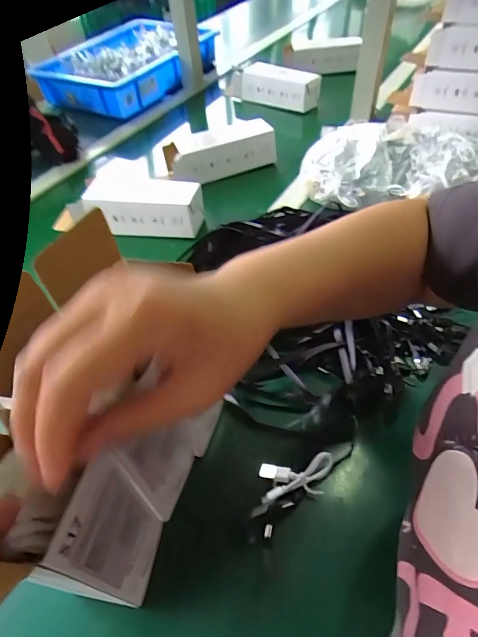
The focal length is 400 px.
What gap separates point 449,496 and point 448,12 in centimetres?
73.2

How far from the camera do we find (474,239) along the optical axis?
26.4 cm

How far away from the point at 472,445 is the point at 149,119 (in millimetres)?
947

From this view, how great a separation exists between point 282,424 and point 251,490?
2.83 inches

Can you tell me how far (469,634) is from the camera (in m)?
0.156

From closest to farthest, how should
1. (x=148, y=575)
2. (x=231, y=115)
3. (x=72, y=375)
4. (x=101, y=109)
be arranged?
(x=72, y=375)
(x=148, y=575)
(x=101, y=109)
(x=231, y=115)

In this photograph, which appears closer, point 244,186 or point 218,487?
point 218,487

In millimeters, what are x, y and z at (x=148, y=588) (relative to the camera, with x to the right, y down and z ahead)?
(-74, 223, 326)

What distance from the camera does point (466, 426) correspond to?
0.646ft

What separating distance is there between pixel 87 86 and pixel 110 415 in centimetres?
95.5

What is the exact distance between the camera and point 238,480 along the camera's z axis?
0.384 metres

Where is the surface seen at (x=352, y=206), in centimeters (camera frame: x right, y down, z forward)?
(17.7, -17.4, 61.4)

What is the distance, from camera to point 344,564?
357 millimetres

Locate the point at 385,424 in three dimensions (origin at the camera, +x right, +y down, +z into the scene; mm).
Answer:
(145, 105, 390)

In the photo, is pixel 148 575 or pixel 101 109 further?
pixel 101 109

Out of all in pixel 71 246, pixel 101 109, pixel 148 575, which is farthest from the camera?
pixel 101 109

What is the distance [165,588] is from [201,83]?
1139 mm

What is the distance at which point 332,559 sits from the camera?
1.177 feet

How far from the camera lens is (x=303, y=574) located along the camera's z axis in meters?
0.356

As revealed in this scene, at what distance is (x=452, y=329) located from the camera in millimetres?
460

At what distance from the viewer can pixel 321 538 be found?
0.363 meters

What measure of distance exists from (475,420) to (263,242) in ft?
1.383

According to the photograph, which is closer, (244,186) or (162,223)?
(162,223)
